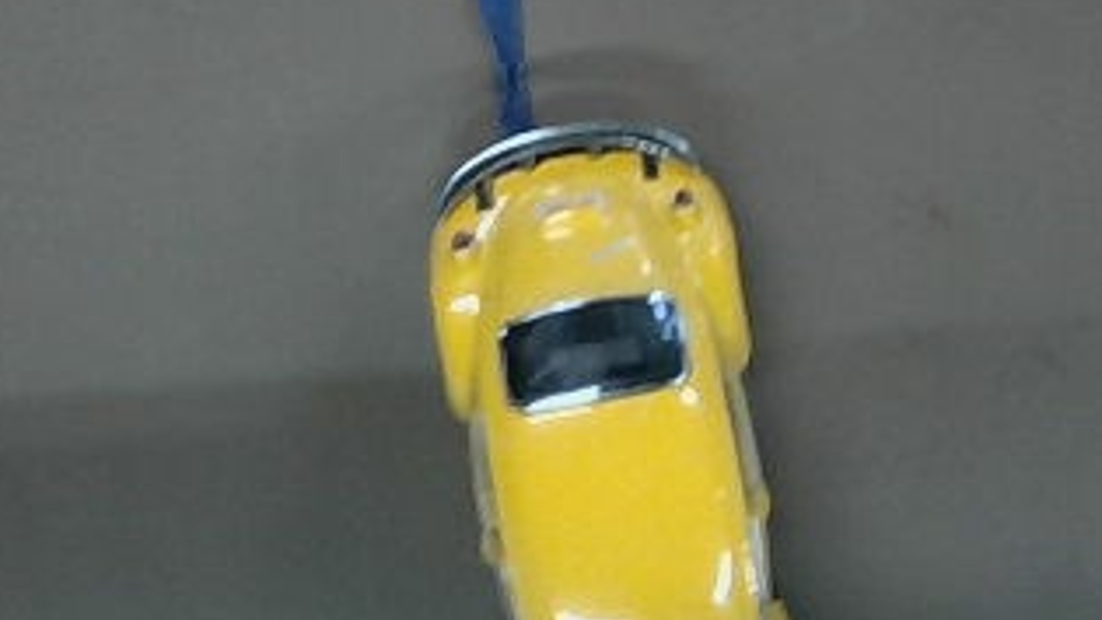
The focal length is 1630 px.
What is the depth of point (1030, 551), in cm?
28.3
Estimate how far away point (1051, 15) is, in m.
0.256
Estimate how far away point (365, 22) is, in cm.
25.6
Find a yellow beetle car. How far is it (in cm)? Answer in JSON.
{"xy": [592, 338], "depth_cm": 23.8}
